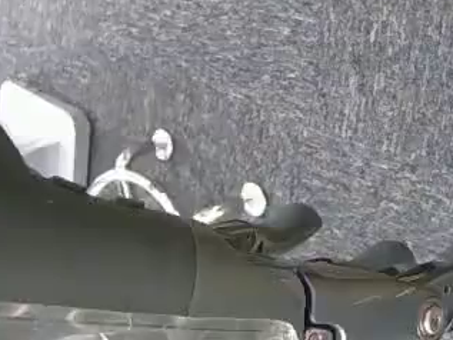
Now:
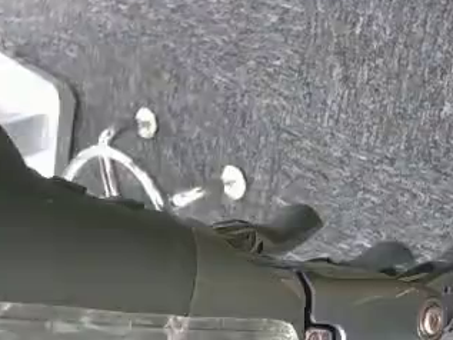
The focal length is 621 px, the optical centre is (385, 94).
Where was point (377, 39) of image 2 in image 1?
[393, 45]
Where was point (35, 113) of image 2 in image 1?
[49, 142]
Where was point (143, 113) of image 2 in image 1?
[159, 135]
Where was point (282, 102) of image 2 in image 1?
[298, 114]
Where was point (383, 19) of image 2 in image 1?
[397, 24]
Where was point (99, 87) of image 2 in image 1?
[113, 112]
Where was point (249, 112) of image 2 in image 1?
[266, 127]
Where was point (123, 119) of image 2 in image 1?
[139, 142]
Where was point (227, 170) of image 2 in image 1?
[247, 187]
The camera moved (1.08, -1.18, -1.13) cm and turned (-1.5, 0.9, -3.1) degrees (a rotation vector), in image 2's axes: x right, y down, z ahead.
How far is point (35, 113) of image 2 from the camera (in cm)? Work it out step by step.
In image 1: (49, 142)
Lens distortion: small
With the camera's turn undone = (49, 142) rotated by (1.5, -0.9, 3.1) degrees = (35, 107)
Shift in y = 107 − 113 = -6 px, too small to triangulate
Estimated depth ≈ 120.4 cm
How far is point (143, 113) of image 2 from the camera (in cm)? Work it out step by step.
In image 1: (159, 135)
Lens distortion: small
With the camera's turn undone = (159, 135) rotated by (1.5, -0.9, 3.1) degrees = (147, 106)
Shift in y = 106 − 113 = -7 px, too small to triangulate
Estimated depth ≈ 105.9 cm
